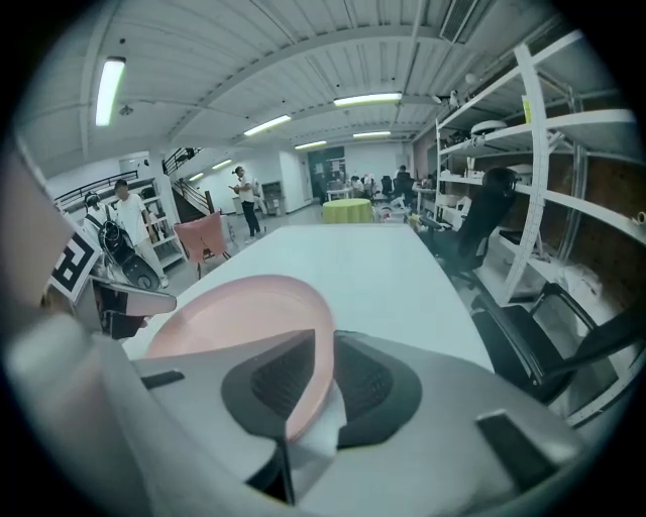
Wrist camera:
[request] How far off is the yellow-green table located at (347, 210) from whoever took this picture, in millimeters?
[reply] 1636 mm.
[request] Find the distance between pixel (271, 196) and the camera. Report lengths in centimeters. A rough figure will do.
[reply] 546 cm.
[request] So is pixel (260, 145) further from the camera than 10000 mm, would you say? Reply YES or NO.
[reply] NO.
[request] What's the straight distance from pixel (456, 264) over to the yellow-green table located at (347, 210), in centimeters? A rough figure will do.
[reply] 117 cm.
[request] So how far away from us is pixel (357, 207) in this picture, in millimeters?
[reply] 1639 mm.
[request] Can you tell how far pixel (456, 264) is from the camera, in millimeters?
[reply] 978 mm.
